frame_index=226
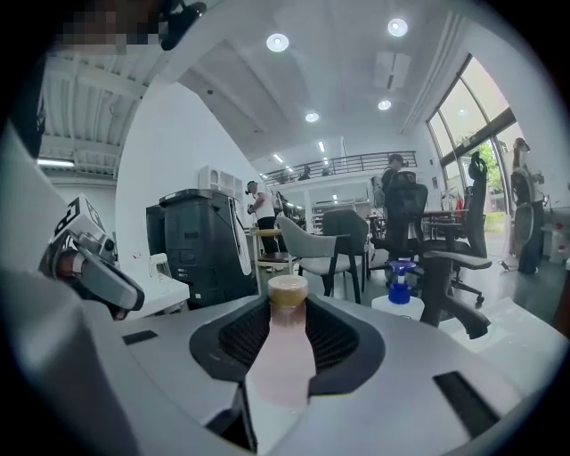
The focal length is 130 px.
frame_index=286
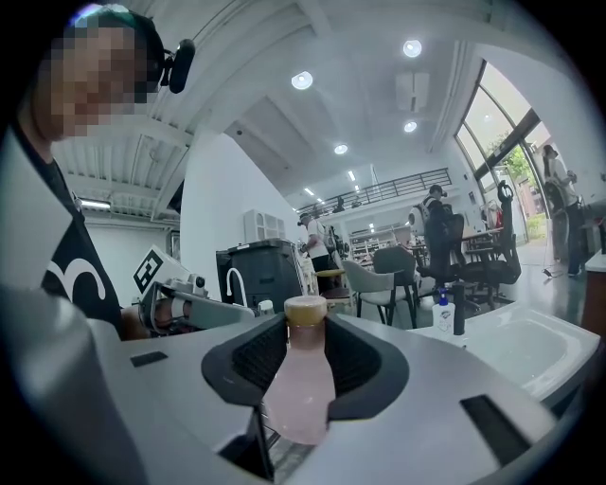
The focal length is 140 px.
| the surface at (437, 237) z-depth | 120 cm |
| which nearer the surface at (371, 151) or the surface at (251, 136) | the surface at (251, 136) |
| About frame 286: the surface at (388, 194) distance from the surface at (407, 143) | 255 cm |
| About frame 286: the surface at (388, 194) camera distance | 525 cm |
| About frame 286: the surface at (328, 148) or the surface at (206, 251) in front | the surface at (206, 251) |
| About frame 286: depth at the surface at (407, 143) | 464 cm |
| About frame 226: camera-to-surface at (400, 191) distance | 103 cm |
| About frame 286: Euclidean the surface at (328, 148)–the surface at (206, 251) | 631 cm |
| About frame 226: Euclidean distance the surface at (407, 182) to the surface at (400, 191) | 12 cm |
